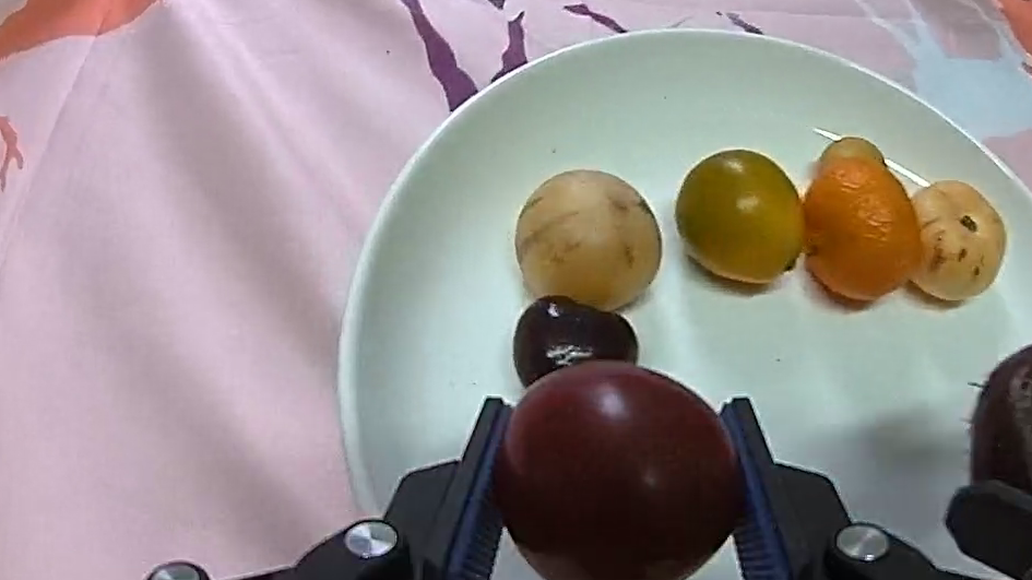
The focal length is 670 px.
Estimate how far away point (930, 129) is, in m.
0.248
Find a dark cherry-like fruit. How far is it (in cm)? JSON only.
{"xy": [571, 343], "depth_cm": 16.8}
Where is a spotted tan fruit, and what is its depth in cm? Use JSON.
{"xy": [959, 245], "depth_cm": 20.6}
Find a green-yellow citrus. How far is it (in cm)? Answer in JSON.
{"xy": [740, 217], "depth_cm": 19.5}
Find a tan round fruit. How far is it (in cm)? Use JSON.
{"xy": [588, 239], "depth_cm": 18.0}
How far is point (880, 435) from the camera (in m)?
0.196
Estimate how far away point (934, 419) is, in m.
0.202
